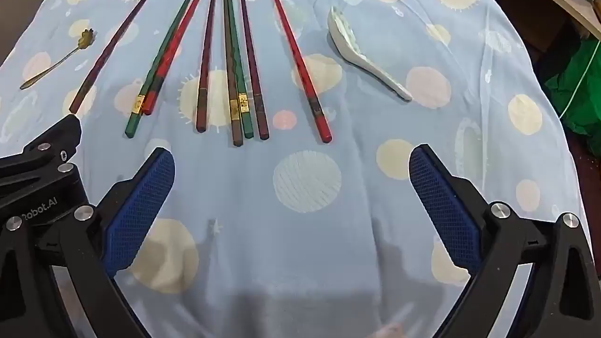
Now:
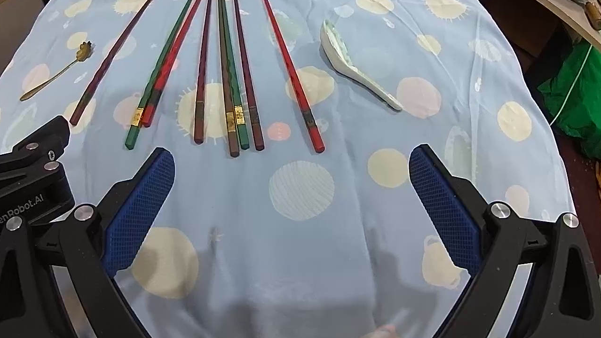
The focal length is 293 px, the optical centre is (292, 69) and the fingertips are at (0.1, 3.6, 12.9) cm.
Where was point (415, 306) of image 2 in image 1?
[420, 302]
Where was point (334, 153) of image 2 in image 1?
[342, 143]
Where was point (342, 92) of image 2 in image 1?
[350, 80]
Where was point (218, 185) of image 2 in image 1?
[221, 175]
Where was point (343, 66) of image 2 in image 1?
[352, 54]
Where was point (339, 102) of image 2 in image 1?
[347, 90]
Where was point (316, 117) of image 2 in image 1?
[323, 106]
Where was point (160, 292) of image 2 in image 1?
[157, 287]
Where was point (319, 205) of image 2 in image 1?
[325, 197]
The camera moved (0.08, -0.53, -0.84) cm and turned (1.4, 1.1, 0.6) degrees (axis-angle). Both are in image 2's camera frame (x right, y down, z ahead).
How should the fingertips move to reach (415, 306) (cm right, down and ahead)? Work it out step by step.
Match in image 1: (420, 302)
Lens distortion: too large to triangulate
Estimated depth ~ 13.3 cm
Right of the camera ~ 8.1 cm
Down from the camera ~ 15.8 cm
Offset = (right, down, depth) - fingertips = (8.1, 15.8, 13.3) - (0.1, 3.6, 12.9) = (8.0, 12.2, 0.4) cm
Would closing now pinch that exact spot? no
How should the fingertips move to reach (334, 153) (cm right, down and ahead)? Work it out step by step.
Match in image 1: (342, 143)
Lens distortion: small
With the camera's turn undone = (342, 143) rotated by (-1.4, -1.1, -0.6) degrees = (337, 150)
Parallax in x = 337 - 334 = 3 px, too small to triangulate
Estimated depth ~ 22.5 cm
Right of the camera ~ 3.3 cm
Down from the camera ~ 6.7 cm
Offset = (right, down, depth) - fingertips = (3.3, 6.7, 22.5) - (0.1, 3.6, 12.9) = (3.2, 3.1, 9.6) cm
Would closing now pinch that exact spot? no
